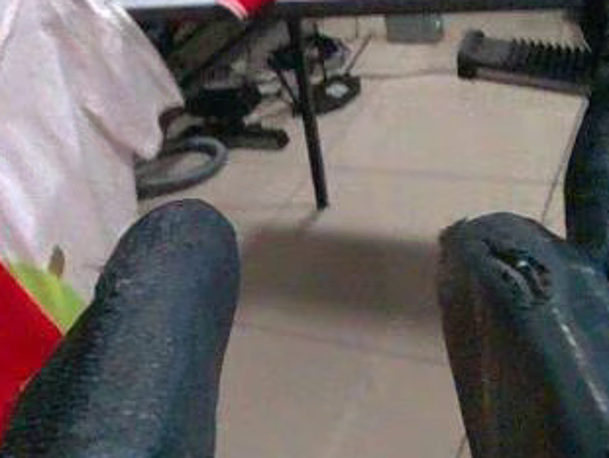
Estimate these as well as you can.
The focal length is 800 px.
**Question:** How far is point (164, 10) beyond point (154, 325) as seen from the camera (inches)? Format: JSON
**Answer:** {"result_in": 31.2}

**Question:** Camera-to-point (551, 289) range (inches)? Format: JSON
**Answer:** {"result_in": 3.0}

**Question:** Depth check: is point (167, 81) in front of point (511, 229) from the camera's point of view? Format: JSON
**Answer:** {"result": false}

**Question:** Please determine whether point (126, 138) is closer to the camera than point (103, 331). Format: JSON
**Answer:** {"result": false}

